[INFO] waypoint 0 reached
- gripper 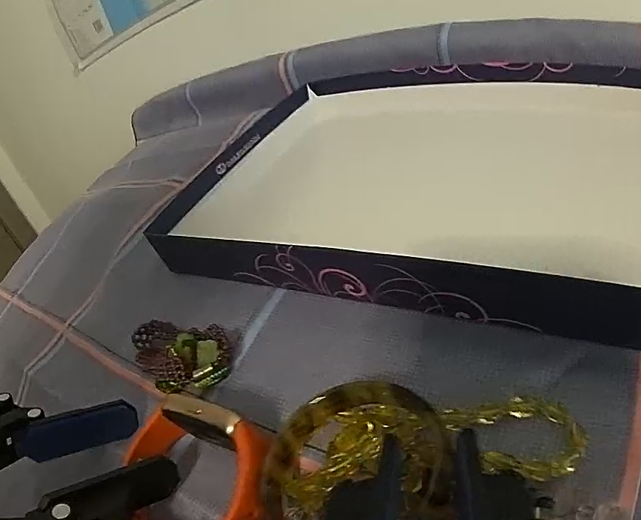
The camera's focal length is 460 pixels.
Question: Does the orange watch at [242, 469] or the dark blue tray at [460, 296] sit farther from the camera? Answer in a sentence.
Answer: The dark blue tray is deeper.

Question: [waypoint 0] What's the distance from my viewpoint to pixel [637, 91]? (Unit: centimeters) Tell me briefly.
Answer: 21.6 centimetres from the camera.

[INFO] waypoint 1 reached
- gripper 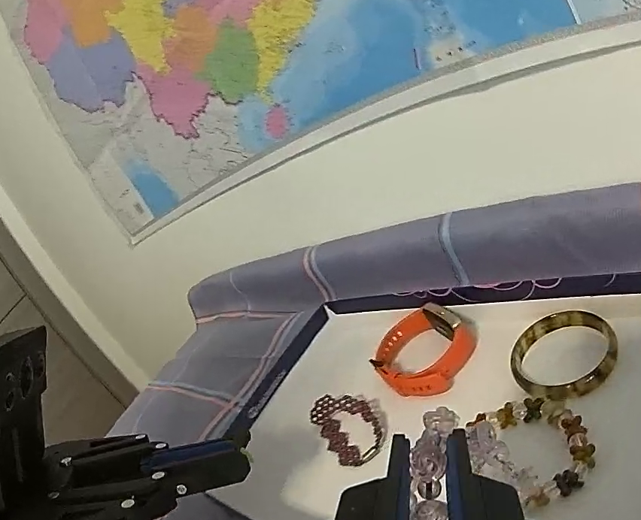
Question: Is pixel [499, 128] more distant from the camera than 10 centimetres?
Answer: yes

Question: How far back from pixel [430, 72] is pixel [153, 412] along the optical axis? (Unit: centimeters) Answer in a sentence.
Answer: Pixel [153, 412] is farther by 17.7 centimetres.

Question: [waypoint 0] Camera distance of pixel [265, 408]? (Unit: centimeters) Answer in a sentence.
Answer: The depth is 17.2 centimetres.

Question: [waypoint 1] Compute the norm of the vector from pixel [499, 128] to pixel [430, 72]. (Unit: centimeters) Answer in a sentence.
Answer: I'd say 6.4 centimetres.

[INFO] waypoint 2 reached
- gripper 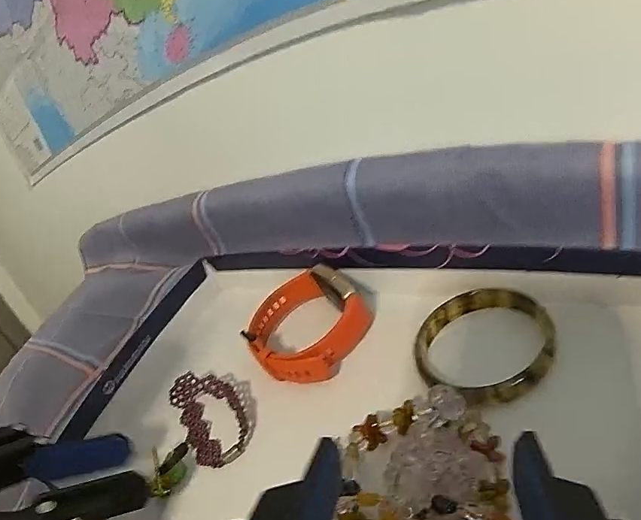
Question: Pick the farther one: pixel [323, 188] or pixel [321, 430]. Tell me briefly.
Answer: pixel [323, 188]

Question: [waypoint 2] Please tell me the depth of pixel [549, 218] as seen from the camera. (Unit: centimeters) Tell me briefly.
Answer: 23.5 centimetres, roughly.

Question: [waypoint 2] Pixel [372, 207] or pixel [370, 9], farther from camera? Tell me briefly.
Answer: Probably pixel [372, 207].

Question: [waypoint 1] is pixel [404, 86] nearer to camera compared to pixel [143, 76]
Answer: yes

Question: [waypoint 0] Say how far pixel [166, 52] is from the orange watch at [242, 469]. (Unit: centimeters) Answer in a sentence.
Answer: They're about 58.0 centimetres apart.

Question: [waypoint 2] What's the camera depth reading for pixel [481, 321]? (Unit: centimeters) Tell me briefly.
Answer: About 19.9 centimetres from the camera.

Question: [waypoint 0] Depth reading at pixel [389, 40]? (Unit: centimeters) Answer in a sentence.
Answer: Pixel [389, 40] sits about 37.5 centimetres away.

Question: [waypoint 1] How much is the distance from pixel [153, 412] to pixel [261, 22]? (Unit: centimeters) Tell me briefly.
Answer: approx 41.4 centimetres

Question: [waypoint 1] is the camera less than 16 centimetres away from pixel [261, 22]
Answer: no

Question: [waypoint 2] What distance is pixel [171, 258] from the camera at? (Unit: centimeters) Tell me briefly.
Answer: Close to 47.1 centimetres.

